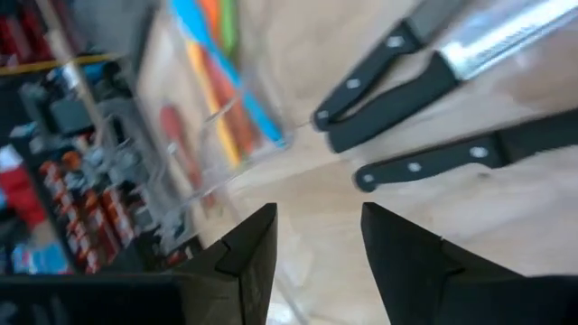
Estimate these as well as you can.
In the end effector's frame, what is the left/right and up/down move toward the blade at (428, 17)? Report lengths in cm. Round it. In the tool frame, pointing the fingers straight at the blade at (428, 17) calls for a shift of 7 cm right and 8 cm up.
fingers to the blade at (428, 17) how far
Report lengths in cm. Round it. The gap from the gripper tips to the blade at (428, 17) is around 13 cm.
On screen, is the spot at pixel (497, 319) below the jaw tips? Yes.
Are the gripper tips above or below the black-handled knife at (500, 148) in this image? The gripper tips appear below the black-handled knife at (500, 148) in the image.
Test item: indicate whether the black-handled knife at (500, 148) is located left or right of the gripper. Relative to my fingers, the black-handled knife at (500, 148) is on my right.
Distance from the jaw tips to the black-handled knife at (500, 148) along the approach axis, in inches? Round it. The approach-axis offset between the TCP and the black-handled knife at (500, 148) is 2 in.
